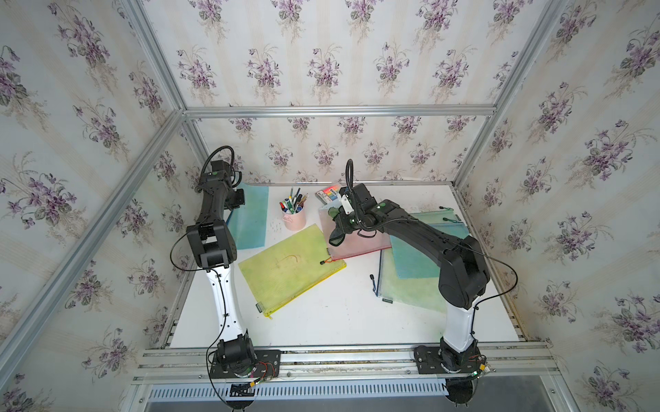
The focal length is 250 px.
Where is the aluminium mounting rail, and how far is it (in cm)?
(177, 365), 75.8 cm
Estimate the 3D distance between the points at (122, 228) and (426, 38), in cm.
109.3
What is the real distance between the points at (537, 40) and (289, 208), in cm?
98.1
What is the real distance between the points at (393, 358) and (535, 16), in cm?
113.8
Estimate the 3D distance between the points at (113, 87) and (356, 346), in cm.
101.1
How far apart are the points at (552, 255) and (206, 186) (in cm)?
107.3
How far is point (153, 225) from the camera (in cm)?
82.4
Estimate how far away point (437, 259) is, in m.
0.531
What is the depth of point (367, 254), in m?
0.978
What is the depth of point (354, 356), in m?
0.771
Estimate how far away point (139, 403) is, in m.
0.688
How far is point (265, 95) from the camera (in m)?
0.949
